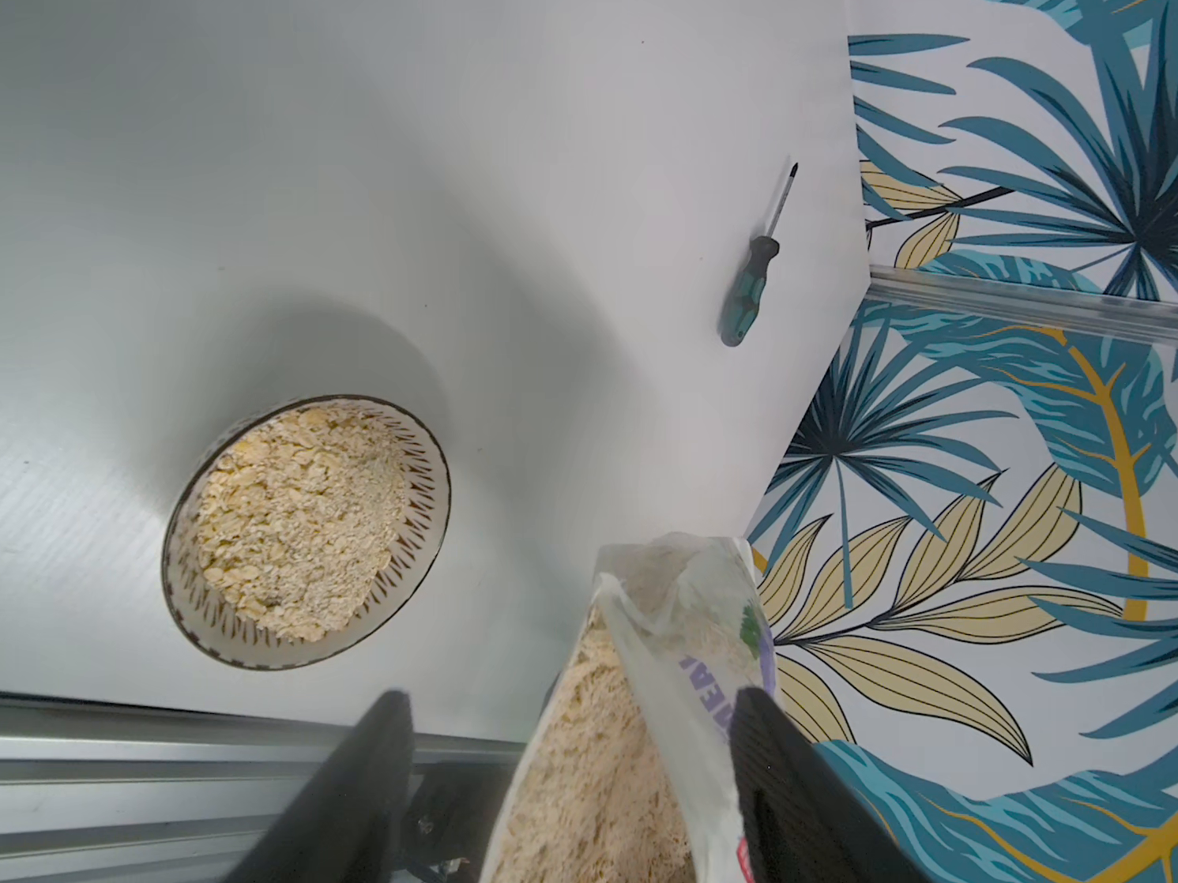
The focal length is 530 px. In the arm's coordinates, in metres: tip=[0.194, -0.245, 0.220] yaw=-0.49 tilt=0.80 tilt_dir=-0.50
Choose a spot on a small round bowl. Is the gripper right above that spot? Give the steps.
Small round bowl: pixel (220, 633)
Going straight down, the gripper lands at: (214, 369)
Offset right in the image: about -0.034 m
Offset up in the image: about -0.079 m
Image right, in the arm's axes = (cos(yaw), sin(yaw)) = (cos(-0.49), sin(-0.49)) = (0.882, -0.471)
Image up, in the arm's axes = (-sin(yaw), cos(yaw)) = (0.471, 0.882)
Move = offset right * image right + offset up * image up = -0.034 * (0.882, -0.471) + (-0.079) * (0.471, 0.882) = (-0.067, -0.054) m
Target = tip + move = (0.194, -0.245) + (-0.067, -0.054) = (0.127, -0.299) m
Distance to move = sqrt((-0.067)^2 + (-0.054)^2) = 0.086 m
Lined up (within 0.02 m)? 0.086 >= 0.02, so no
